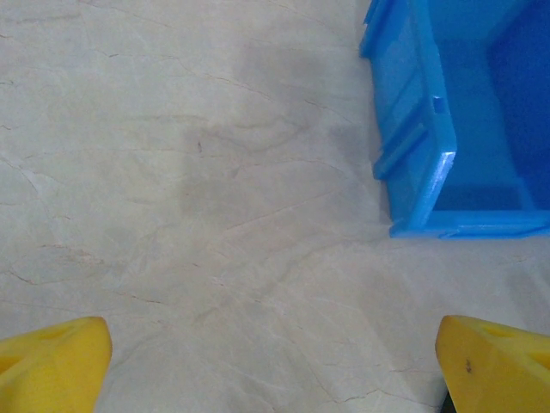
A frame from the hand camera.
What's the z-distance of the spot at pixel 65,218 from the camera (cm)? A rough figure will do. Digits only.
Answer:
29
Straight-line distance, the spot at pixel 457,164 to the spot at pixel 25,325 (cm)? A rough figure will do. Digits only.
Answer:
40
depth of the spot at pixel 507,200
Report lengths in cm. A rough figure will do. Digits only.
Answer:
31
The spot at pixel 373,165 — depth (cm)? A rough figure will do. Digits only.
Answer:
32
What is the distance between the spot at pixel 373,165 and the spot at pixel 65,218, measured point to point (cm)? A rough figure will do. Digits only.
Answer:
28
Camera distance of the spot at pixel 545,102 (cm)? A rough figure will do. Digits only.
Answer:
29
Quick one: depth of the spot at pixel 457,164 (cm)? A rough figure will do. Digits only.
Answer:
32
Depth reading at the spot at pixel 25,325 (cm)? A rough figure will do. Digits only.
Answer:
26
